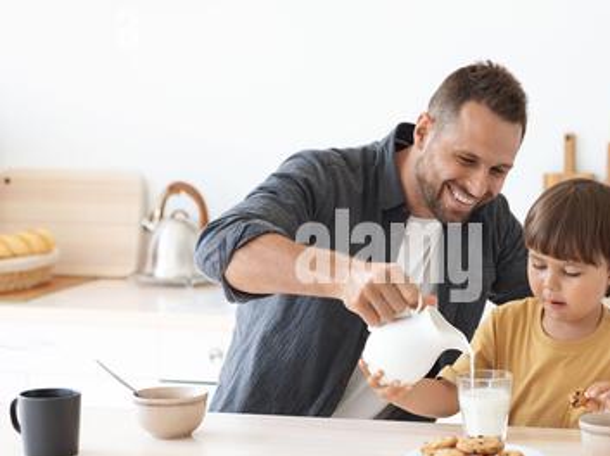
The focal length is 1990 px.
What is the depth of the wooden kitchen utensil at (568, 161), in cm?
492.8
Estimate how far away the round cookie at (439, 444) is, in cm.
296.1
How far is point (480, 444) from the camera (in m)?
2.932
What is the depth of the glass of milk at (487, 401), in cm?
308.0
